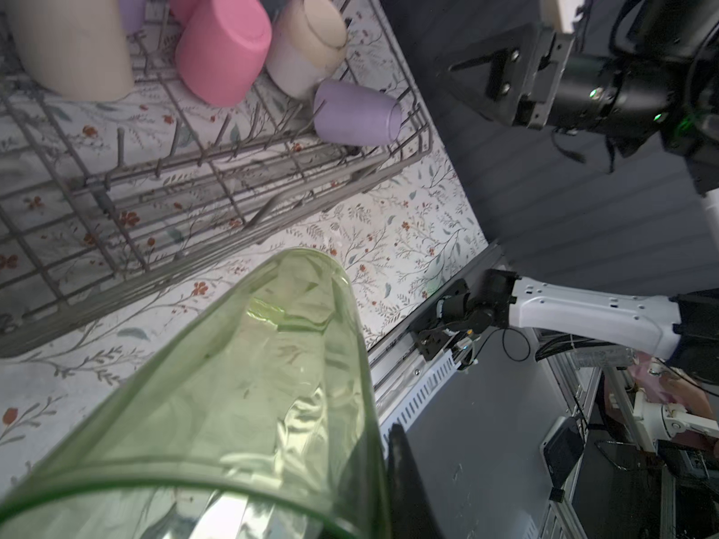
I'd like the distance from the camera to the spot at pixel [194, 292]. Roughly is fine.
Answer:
354 millimetres
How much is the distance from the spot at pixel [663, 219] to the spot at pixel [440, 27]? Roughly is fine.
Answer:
601 millimetres
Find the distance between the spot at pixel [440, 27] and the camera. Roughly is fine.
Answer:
686 millimetres
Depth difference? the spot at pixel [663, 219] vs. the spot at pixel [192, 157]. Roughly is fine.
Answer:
142 millimetres
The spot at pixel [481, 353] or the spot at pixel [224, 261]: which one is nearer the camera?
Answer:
The spot at pixel [224, 261]
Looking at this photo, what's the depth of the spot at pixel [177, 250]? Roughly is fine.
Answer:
356 millimetres
